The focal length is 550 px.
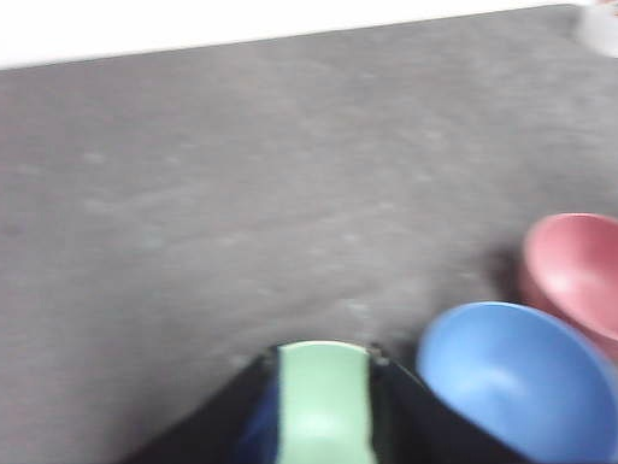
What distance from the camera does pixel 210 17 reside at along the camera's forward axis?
0.795 metres

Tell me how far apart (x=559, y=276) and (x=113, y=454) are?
1.499 ft

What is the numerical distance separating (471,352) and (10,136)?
54.6cm

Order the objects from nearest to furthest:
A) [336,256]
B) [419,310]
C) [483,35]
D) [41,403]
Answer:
[41,403] → [419,310] → [336,256] → [483,35]

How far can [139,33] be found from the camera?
2.510 feet

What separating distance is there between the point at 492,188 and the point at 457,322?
0.281 meters

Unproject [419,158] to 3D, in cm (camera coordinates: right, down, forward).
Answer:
(14.0, -9.3, 69.0)

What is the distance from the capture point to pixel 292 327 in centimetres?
49.2

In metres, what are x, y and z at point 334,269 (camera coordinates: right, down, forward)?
(0.025, 0.038, 0.547)

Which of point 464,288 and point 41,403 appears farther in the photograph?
point 464,288

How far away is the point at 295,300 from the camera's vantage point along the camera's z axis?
514 millimetres

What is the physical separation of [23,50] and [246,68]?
0.282m

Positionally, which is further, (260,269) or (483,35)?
(483,35)

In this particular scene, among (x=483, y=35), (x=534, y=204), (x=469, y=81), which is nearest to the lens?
(x=534, y=204)

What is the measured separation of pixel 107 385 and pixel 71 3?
49.7cm

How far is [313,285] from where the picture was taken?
1.736ft

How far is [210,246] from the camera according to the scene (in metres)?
0.550

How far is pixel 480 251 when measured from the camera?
0.589 metres

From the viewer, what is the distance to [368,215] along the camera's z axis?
0.607 meters

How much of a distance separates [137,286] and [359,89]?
0.439m

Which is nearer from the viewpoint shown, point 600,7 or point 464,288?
point 464,288

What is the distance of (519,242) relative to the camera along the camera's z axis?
0.606 meters

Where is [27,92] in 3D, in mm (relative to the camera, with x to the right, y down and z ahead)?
(-344, -171, 690)
